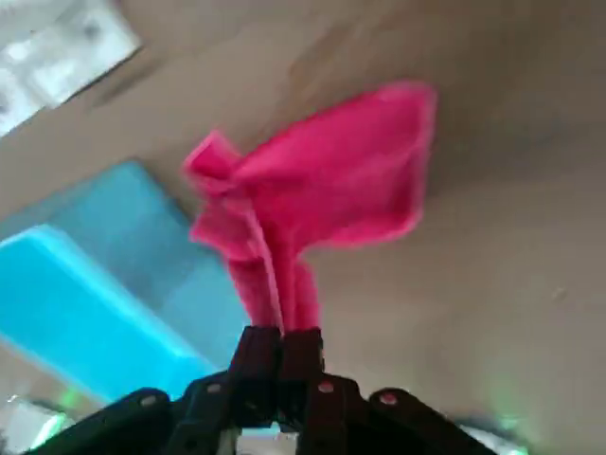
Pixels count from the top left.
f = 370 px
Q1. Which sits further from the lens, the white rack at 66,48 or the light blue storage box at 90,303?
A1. light blue storage box

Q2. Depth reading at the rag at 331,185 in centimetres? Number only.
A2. 26.6

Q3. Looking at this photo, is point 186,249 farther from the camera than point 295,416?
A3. yes

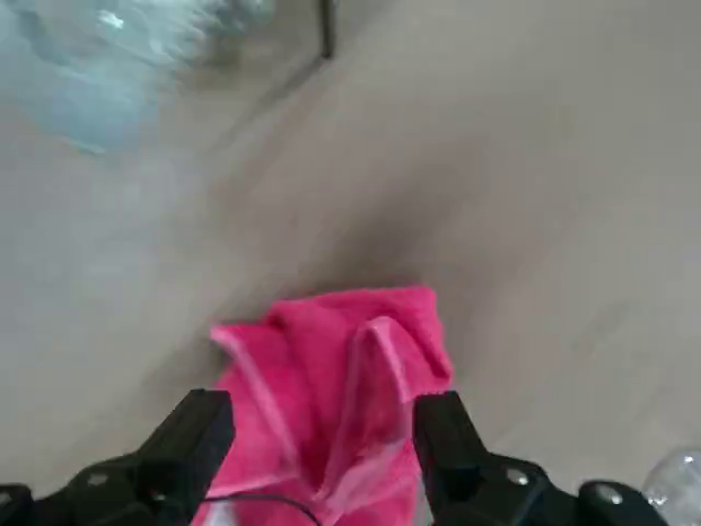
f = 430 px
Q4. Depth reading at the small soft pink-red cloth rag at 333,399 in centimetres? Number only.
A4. 20.5

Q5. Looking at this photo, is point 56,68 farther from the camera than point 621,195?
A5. no

